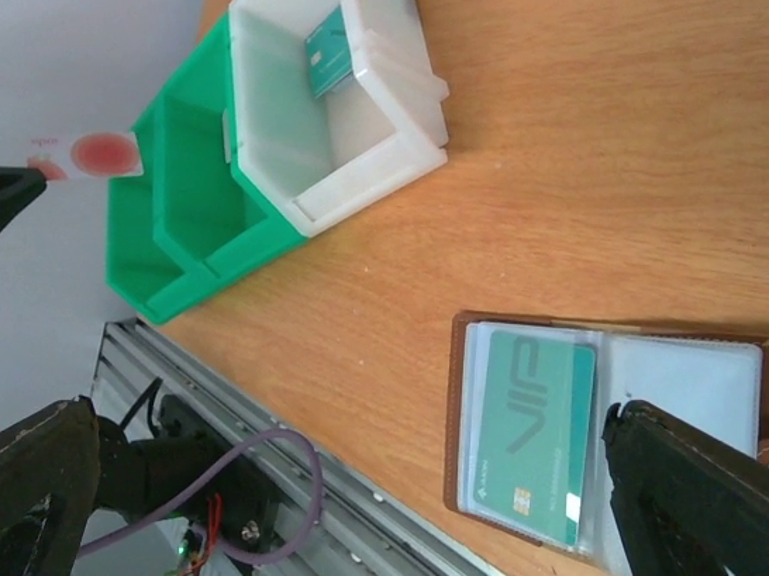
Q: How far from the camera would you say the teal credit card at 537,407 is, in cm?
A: 25.6 cm.
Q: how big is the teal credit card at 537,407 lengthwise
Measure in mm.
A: 88 mm.
